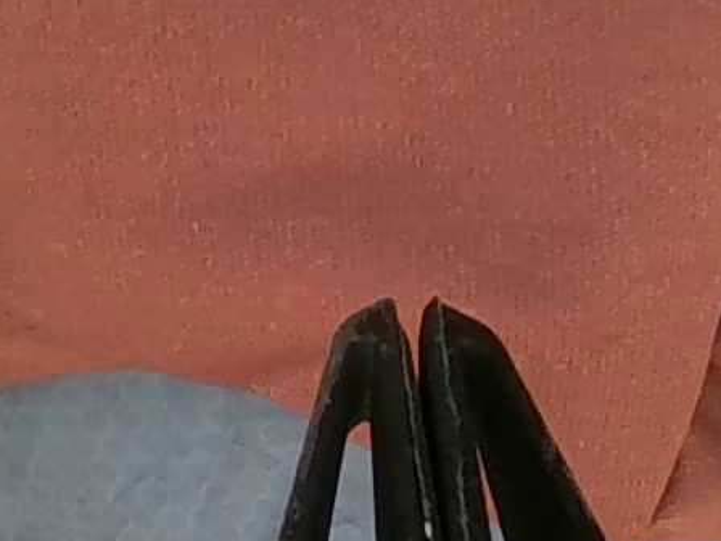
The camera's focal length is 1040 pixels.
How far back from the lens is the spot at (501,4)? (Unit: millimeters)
About 150 millimetres.
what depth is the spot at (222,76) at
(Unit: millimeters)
About 150 millimetres.
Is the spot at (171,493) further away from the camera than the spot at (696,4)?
Yes.
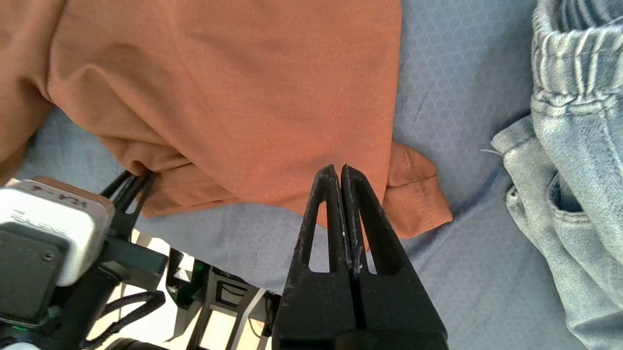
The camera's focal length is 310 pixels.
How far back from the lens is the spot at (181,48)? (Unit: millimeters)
About 205 millimetres.
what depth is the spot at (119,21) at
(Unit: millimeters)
About 212 millimetres.
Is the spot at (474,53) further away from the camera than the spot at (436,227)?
No.
